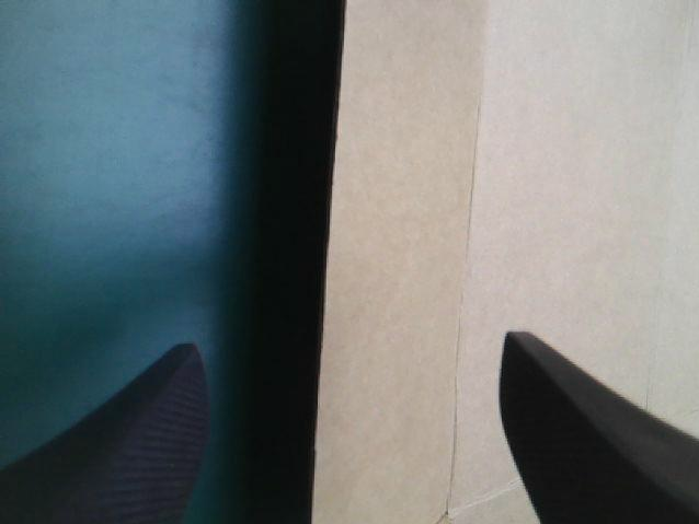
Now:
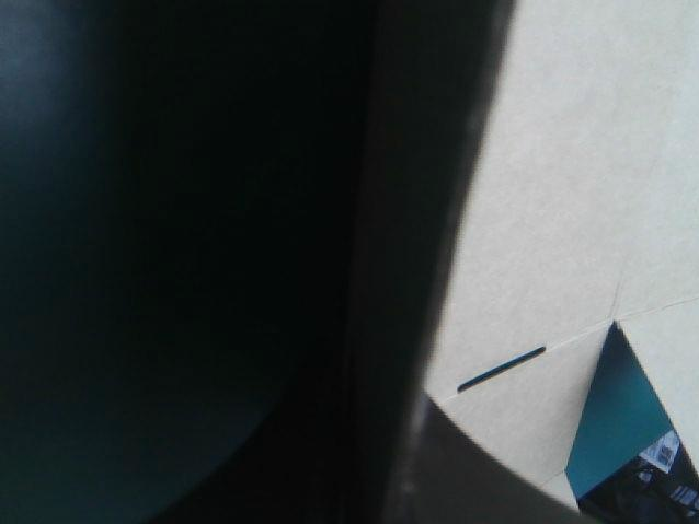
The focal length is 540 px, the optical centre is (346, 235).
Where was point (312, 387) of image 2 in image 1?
on the gripper
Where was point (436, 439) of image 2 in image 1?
on the gripper
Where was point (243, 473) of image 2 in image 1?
on the gripper
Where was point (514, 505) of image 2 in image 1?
on the gripper
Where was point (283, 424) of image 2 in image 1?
on the gripper
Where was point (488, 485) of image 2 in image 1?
on the gripper
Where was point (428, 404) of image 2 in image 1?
on the gripper
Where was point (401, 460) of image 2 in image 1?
on the gripper
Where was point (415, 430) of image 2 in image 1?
on the gripper
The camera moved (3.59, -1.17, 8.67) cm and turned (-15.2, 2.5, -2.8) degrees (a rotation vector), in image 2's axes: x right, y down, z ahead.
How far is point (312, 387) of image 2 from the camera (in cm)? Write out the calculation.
Match in image 1: it moves with the camera, so can't triangulate
Depth: about 9.3 cm
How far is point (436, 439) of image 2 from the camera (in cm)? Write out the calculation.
Match in image 1: it moves with the camera, so can't triangulate
Depth: about 7.7 cm
